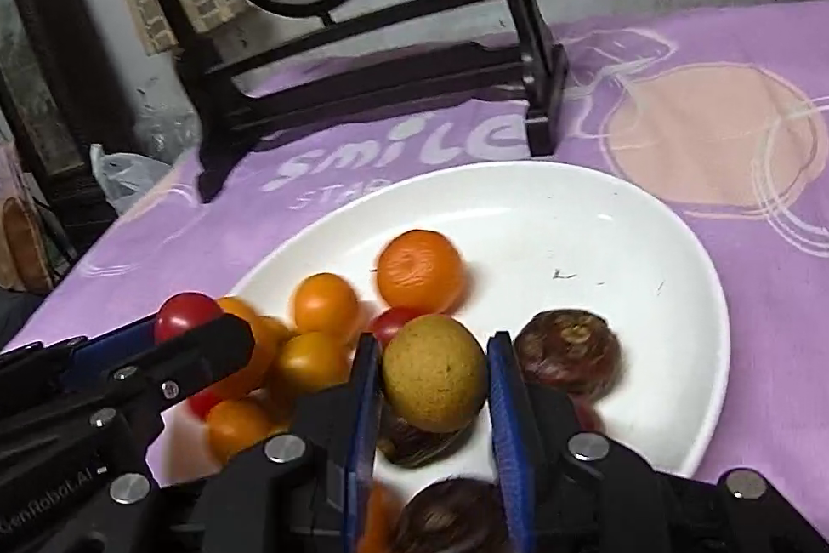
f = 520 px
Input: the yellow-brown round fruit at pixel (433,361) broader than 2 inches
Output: no
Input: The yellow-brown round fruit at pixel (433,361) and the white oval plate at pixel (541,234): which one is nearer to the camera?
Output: The yellow-brown round fruit is closer.
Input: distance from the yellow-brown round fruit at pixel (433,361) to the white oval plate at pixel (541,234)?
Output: It comes to 18 centimeters.
